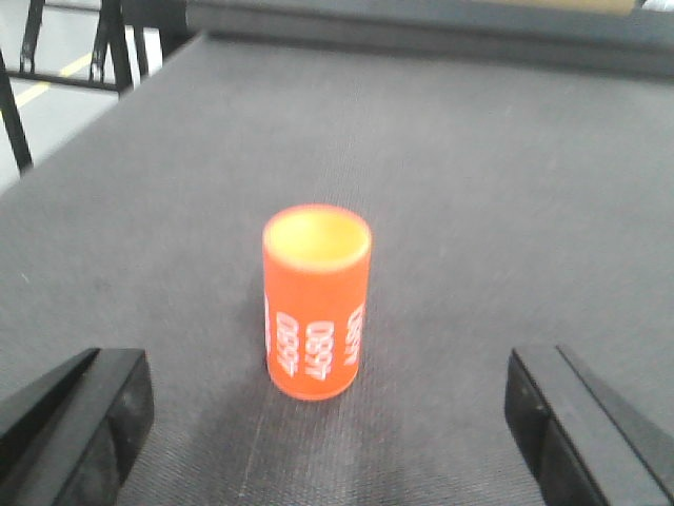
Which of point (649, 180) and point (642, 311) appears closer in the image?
point (642, 311)

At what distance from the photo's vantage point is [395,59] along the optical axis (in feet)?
2.162

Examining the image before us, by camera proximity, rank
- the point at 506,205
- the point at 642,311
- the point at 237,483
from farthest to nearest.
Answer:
the point at 506,205 > the point at 642,311 > the point at 237,483

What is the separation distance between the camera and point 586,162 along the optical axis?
1.554 ft

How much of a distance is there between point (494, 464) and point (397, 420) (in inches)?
1.72

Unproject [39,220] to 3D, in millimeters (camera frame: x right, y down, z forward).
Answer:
(-184, -6, 339)

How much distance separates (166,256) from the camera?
0.315 m

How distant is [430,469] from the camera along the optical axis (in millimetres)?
218

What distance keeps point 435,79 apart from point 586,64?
0.229 metres

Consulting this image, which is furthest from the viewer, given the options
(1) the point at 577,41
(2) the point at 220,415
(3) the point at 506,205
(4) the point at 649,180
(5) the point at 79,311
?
(1) the point at 577,41

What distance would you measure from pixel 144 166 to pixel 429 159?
9.22 inches

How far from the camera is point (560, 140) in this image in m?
0.508

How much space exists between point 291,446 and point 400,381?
0.064 m

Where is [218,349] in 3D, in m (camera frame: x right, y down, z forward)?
(-0.052, 0.059, 0.256)

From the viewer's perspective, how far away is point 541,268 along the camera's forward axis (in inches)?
13.39

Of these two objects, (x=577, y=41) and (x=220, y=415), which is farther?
(x=577, y=41)

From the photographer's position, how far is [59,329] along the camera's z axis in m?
0.264

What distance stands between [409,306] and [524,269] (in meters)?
0.092

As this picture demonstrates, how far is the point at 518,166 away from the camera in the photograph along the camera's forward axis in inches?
17.95

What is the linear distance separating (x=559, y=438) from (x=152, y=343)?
21.3 centimetres

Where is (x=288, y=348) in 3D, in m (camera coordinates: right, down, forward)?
(-0.015, 0.050, 0.218)

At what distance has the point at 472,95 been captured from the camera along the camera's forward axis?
23.10 inches

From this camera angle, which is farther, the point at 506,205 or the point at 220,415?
the point at 506,205
